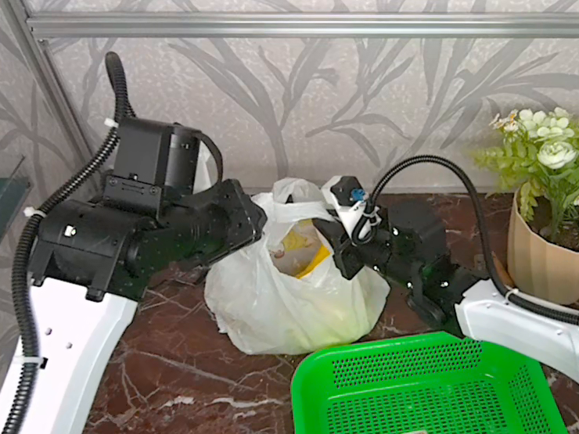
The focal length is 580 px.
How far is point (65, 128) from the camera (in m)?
1.092
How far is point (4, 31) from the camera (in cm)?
92.8
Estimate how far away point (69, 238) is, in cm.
42.4
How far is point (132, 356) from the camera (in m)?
0.985
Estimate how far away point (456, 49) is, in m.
1.023
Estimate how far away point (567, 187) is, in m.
0.917
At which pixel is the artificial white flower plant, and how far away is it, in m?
(558, 163), 0.857 m
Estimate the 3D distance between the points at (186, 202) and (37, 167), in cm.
63.7
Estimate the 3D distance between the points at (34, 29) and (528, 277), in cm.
92.7
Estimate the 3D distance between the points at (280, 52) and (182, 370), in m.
0.578
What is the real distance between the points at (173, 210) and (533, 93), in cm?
80.0
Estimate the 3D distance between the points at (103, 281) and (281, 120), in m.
0.775
